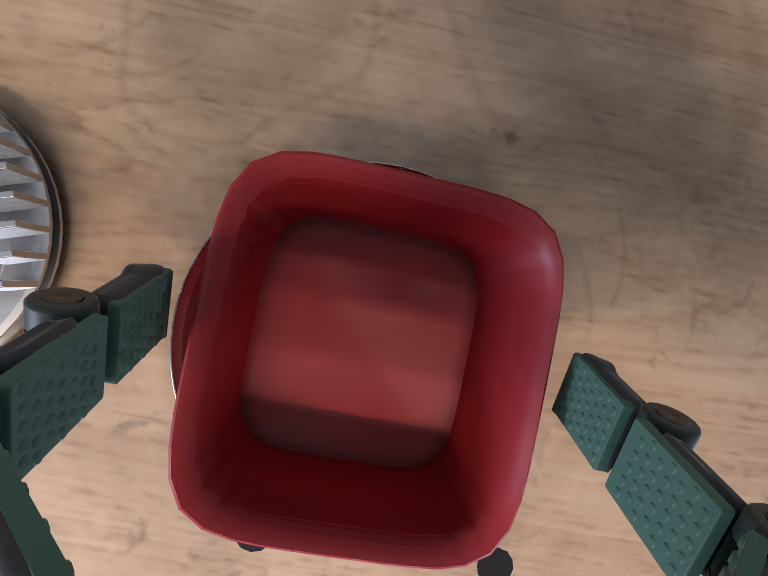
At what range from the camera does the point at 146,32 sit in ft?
0.73

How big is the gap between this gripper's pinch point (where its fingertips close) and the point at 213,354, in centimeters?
5.4

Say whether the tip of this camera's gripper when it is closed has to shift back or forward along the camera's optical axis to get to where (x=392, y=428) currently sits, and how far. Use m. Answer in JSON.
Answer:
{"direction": "forward", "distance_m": 0.049}

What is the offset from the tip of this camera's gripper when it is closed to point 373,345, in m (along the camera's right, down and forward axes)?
(-0.002, 0.006, 0.047)

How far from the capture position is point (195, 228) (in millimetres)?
227

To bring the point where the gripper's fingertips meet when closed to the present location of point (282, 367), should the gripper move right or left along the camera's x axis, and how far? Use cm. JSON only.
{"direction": "left", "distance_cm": 4.1}

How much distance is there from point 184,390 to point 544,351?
118mm

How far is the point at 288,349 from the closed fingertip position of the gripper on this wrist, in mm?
58

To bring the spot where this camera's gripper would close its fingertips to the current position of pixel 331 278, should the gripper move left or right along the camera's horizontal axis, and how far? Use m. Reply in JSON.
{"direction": "left", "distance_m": 0.020}

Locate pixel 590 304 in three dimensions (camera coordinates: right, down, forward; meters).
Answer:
(0.106, 0.008, 0.250)

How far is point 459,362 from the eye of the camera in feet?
0.72

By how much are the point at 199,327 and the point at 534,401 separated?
0.370 ft

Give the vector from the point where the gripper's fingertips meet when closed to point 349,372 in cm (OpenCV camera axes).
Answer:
(-1.2, 1.8, 4.6)

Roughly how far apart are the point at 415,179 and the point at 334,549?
0.404 feet

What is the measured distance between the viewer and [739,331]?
0.26 m

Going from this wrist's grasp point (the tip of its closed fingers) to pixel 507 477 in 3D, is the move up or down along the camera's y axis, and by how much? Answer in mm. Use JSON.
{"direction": "down", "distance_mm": 46}

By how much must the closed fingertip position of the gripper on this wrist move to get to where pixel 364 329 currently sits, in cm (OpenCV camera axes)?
(-0.5, -0.1, 4.7)

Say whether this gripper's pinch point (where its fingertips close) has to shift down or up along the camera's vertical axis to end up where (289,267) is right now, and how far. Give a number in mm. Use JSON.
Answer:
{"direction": "up", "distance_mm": 28}

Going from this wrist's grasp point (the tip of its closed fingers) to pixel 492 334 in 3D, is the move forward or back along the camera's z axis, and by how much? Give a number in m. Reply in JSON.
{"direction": "forward", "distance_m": 0.031}

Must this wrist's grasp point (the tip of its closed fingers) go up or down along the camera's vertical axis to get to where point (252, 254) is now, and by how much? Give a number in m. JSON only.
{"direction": "up", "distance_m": 0.032}
